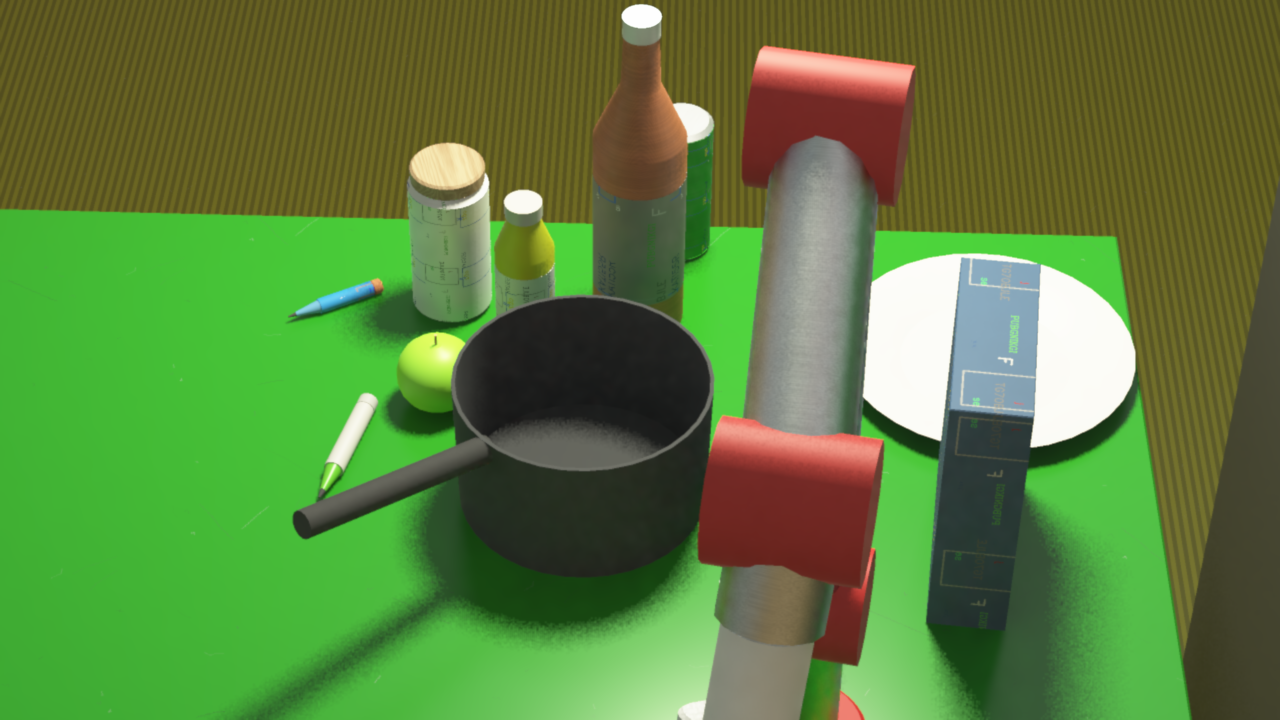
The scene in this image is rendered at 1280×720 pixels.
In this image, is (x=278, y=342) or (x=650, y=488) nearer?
(x=650, y=488)

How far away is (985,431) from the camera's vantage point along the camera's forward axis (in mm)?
2028

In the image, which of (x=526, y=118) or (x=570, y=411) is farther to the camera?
(x=526, y=118)

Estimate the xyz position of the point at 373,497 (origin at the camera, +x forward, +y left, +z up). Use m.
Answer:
(2.070, 0.191, -0.099)

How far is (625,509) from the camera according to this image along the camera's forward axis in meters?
2.152

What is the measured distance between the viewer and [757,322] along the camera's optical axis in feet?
5.177

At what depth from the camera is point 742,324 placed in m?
2.416

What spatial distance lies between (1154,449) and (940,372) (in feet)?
4.102

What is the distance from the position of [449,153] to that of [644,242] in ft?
0.577

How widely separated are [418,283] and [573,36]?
1846mm

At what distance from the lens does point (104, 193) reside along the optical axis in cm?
390.8

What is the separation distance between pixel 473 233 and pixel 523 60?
182.5 centimetres

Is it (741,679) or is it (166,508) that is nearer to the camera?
(741,679)

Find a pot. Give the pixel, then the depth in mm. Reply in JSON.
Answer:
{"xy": [571, 415], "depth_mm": 2324}

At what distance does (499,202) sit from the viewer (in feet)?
12.804

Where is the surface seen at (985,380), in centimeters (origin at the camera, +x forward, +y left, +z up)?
(204.1, -24.4, -1.4)

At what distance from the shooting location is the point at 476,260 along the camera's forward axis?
2373 mm

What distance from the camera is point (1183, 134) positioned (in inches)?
158.82
